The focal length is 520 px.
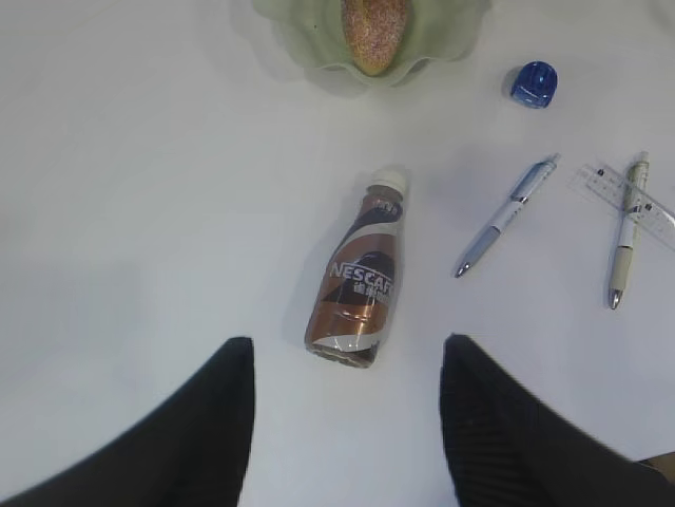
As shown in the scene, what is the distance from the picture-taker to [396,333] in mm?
440

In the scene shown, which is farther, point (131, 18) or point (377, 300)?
point (131, 18)

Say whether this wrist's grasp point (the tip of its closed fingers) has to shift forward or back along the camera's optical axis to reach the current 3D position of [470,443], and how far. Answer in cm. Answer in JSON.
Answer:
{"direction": "back", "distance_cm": 2.3}

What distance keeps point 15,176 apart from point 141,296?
17.2cm

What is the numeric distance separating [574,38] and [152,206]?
17.15 inches

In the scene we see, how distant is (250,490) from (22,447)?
191 mm

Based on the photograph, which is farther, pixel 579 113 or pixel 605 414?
pixel 579 113

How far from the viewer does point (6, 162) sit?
49.3cm

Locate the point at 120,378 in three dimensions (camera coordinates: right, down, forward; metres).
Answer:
(-0.182, 0.119, 0.437)

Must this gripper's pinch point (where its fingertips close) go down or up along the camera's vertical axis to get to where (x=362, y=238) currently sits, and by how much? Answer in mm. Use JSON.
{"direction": "up", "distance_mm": 30}

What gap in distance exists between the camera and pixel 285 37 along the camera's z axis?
1.587ft

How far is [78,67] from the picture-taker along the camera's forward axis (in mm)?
518

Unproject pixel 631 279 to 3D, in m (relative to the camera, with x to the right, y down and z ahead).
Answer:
(0.249, 0.036, 0.447)

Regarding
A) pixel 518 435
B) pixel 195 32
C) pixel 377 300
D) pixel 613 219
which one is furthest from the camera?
pixel 195 32

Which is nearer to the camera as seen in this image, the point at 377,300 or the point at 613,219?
the point at 377,300

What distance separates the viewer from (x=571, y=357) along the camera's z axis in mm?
431

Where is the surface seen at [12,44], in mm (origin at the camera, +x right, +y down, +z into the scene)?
(-330, -193, 528)

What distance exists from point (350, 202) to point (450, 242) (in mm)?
96

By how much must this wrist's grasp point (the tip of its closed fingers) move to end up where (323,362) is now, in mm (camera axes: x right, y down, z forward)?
(-15, 74, 315)

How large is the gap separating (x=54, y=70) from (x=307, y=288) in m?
0.336

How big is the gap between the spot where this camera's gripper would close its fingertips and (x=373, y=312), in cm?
27.4

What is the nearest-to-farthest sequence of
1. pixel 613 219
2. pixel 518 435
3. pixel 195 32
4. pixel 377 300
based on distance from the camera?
pixel 518 435, pixel 377 300, pixel 613 219, pixel 195 32

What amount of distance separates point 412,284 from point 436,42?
0.237 metres

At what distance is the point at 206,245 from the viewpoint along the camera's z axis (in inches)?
18.33

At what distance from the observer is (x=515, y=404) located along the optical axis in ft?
0.287

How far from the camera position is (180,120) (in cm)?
49.9

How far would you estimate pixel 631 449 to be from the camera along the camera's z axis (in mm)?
411
